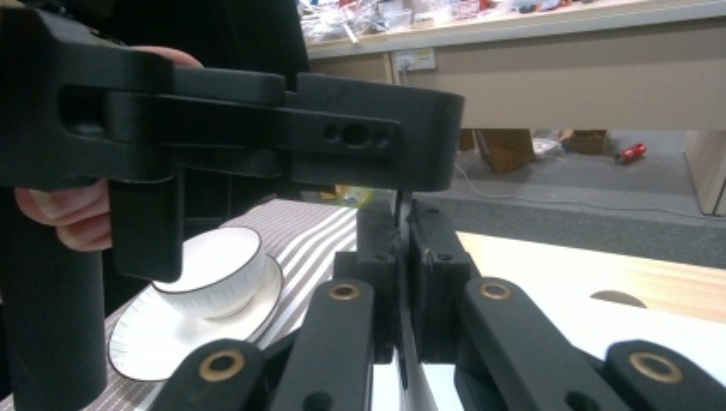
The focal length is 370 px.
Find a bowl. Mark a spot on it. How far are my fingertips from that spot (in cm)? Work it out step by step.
Where the fingertips would meet: pixel (392, 228), depth ≈ 11.2 cm
Bowl: pixel (214, 286), depth ≈ 34.8 cm
Ahead = object depth - fingertip depth = 34.8 - 11.2 = 23.6 cm
Right of the fingertips ≈ -14.8 cm
Down from the fingertips ≈ 6.9 cm
Straight-line distance = sqrt(ahead^2 + right^2 + down^2) = sqrt(23.6^2 + (-14.8)^2 + 6.9^2) = 28.7 cm
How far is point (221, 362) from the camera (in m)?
0.07
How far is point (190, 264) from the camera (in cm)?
42.7
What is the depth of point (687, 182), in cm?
155.7
